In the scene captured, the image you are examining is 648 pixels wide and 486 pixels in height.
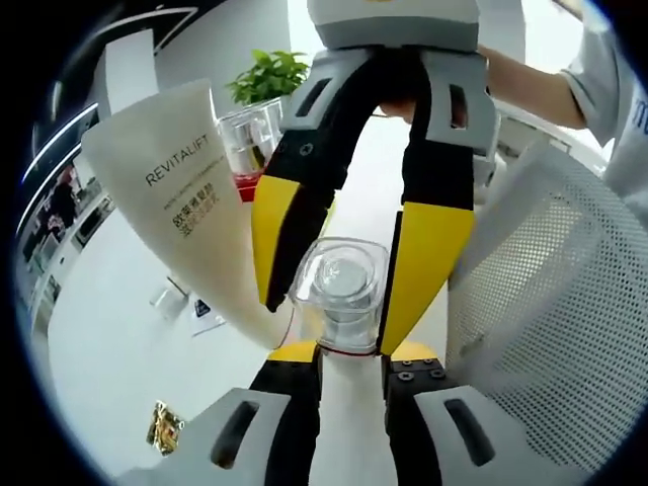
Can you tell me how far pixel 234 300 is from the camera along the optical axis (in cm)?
8.8

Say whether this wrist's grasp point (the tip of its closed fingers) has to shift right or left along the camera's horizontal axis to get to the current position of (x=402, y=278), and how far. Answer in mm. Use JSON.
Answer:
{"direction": "right", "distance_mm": 19}

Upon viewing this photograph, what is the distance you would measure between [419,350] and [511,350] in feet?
0.423

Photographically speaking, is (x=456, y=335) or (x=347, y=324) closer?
(x=347, y=324)

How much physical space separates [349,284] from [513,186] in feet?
0.637

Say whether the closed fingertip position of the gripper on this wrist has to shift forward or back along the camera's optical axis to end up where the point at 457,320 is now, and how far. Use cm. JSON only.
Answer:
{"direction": "forward", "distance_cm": 4.8}

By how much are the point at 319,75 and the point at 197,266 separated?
0.101 m

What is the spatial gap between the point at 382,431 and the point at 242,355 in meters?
0.132

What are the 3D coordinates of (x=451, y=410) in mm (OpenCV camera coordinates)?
(35, 53, 49)

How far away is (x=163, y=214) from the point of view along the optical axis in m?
0.049

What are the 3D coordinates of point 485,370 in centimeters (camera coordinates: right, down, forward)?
(12.1, 10.4, 13.4)

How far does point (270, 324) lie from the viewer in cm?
11.7

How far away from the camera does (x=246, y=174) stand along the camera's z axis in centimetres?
9.8

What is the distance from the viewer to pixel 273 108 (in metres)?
0.090

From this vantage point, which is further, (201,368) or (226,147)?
(201,368)

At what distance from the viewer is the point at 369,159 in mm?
410

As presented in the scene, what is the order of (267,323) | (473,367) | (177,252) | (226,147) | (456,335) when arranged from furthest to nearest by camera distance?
(456,335) > (473,367) > (267,323) > (226,147) > (177,252)

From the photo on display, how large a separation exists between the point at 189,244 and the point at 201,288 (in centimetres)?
2.1

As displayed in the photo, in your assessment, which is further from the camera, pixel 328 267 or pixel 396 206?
pixel 396 206

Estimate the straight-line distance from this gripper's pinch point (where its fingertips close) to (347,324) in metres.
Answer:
0.060

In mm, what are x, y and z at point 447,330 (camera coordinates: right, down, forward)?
(89, 71, 164)

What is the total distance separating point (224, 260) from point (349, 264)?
5.3 cm

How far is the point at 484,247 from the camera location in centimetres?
18.4

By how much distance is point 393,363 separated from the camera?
8.2 cm

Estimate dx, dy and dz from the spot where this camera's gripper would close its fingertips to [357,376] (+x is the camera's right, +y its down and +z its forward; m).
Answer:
(0.013, 0.047, 0.021)

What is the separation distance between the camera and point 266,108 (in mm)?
87

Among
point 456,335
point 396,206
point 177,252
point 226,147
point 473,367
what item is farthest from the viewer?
point 396,206
